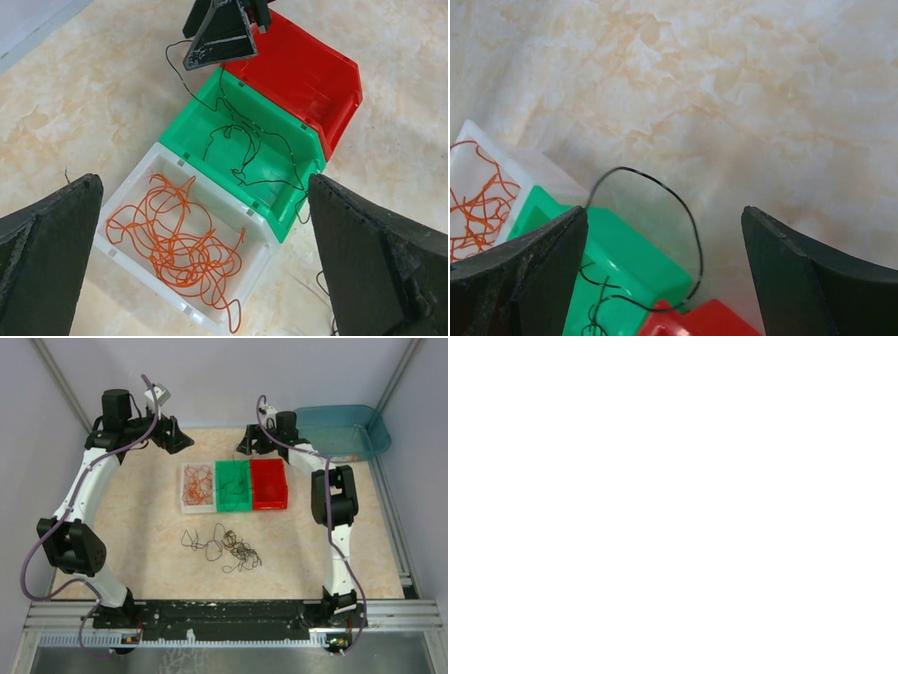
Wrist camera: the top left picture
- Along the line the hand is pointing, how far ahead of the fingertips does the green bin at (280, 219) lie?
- 11.0 centimetres
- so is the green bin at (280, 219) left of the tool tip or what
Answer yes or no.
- no
